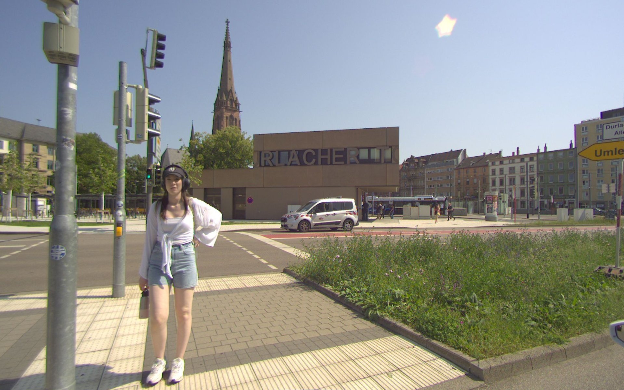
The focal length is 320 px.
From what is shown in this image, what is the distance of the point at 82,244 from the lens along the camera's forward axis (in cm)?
985

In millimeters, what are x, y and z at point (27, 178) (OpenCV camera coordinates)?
(-26301, -1626, 29361)

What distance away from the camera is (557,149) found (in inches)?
258

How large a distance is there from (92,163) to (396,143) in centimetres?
2398

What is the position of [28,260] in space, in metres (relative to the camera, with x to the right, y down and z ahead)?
(-6.62, 1.40, 7.40)

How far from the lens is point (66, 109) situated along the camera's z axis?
2122 mm

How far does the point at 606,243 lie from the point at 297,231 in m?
11.5

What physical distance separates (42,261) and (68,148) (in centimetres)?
714

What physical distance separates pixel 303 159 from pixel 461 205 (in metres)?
39.2

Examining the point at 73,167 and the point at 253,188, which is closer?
the point at 73,167

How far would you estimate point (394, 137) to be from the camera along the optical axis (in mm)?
26145

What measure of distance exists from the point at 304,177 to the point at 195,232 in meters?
25.1

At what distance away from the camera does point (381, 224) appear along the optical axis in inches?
853

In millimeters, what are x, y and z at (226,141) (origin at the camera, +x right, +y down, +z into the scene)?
(-20639, -12658, 74881)

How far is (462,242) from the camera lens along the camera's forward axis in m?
6.86

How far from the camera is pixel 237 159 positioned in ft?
256

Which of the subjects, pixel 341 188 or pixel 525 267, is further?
pixel 341 188

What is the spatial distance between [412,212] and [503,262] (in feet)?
94.3

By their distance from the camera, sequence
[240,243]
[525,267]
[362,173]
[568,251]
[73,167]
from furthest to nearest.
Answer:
[362,173] → [240,243] → [568,251] → [525,267] → [73,167]

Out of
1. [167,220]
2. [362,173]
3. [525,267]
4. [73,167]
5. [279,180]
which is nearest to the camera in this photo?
[73,167]

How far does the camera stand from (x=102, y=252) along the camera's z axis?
864cm

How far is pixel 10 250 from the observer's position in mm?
8683

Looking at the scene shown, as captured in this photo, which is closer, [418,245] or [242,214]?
[418,245]
